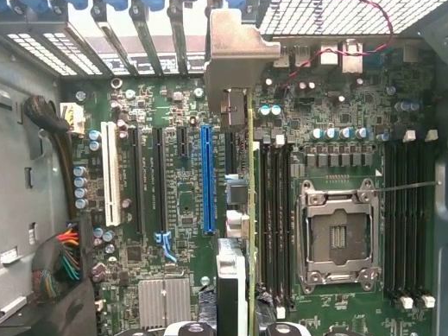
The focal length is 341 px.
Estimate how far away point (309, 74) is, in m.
0.289
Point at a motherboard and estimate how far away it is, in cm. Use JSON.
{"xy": [179, 211], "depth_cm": 29.7}
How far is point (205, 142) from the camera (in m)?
0.289
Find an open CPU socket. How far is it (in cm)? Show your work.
Location: (333, 238)
Edge pixels: (337, 191), (338, 284)
Span in pixels = √((338 - 337)² + (284 - 191)²) = 93 px
Physical span ≈ 8.3 cm
Distance from the camera = focal length × physical span / span in pixels = 341 × 8.3 / 93 = 30.4 cm
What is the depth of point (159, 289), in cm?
29.7
